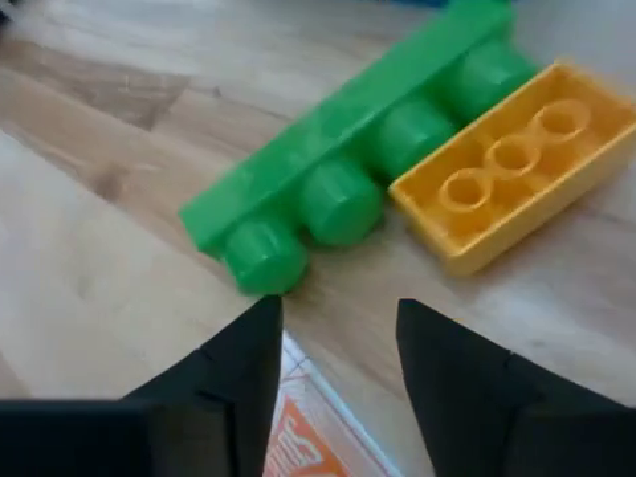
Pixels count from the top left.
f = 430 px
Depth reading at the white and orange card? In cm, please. Roughly 13.3cm.
